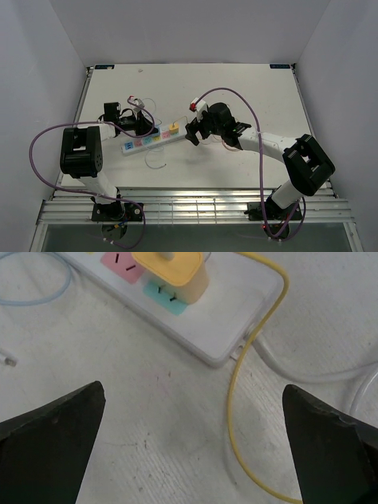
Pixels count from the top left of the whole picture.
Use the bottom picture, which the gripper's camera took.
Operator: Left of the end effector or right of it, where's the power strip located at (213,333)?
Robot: right
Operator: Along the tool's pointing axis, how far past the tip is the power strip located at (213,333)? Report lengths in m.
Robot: 0.070m
